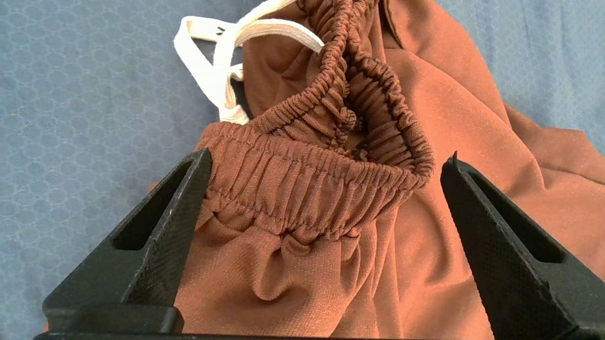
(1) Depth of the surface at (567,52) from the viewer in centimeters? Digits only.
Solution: 35.2
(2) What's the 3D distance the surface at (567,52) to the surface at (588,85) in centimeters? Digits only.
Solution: 5.0
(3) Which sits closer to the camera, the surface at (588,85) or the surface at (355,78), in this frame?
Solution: surface at (355,78)
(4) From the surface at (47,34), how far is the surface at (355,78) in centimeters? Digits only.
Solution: 16.1
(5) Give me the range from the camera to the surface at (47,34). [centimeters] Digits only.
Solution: 15.7
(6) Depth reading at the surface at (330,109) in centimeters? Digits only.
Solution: 14.7
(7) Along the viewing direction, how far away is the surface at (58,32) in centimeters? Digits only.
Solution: 15.8
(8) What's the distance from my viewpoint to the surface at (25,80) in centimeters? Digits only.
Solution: 15.2
